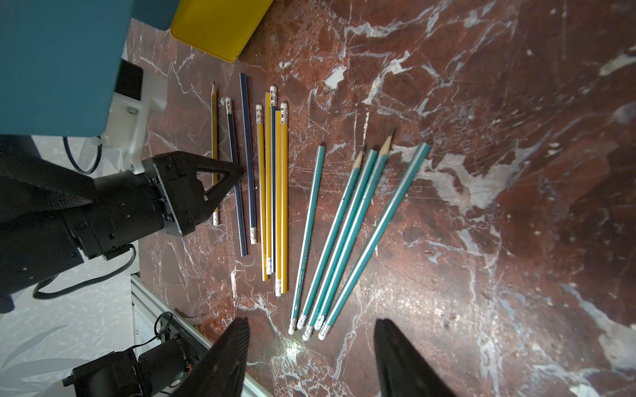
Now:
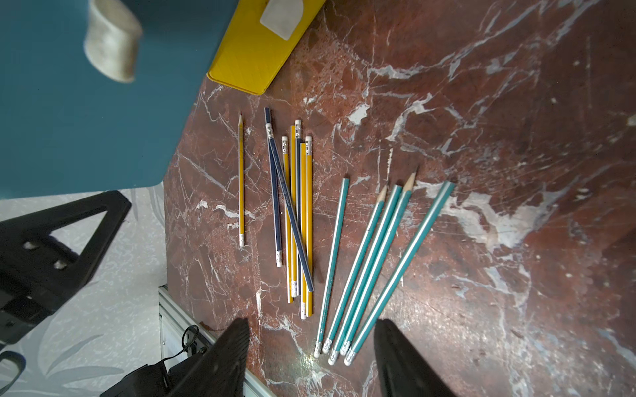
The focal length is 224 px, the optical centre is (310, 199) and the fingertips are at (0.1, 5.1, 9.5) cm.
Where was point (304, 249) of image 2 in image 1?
[279, 224]
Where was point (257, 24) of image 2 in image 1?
out of view
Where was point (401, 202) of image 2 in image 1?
[376, 168]
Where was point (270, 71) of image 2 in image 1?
[243, 35]
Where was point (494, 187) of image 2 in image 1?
[469, 147]
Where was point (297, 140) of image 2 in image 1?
[272, 107]
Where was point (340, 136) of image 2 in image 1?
[316, 102]
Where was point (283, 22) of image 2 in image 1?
out of view
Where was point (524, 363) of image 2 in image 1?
[492, 323]
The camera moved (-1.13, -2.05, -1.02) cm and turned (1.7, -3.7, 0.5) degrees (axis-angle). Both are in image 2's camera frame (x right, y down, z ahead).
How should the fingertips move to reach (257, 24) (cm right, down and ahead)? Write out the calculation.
Match in image 1: out of view, so can't triangulate
Depth by eye ≈ 20.9 cm
Right of the camera ≈ -5.0 cm
Down from the camera ≈ -15.3 cm
Offset = (right, down, depth) − fingertips = (-5.0, -15.3, 20.9) − (0.1, 5.1, 9.5) = (-5.1, -20.4, 11.4) cm
Between the fingers? no
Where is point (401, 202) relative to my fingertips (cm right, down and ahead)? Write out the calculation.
Match in image 1: (376, 168)
Lens distortion: small, but non-square pixels can throw off triangulation
Depth by eye ≈ 18.1 cm
Right of the camera = (x − centre x) × depth ÷ focal length = (401 − 310) × 18.1 ÷ 224 = 7.4 cm
Down from the camera = (y − centre y) × depth ÷ focal length = (202 − 199) × 18.1 ÷ 224 = 0.2 cm
Offset = (right, down, depth) − fingertips = (7.4, 0.2, 18.1) − (0.1, 5.1, 9.5) = (7.3, -4.9, 8.6) cm
Between the fingers? no
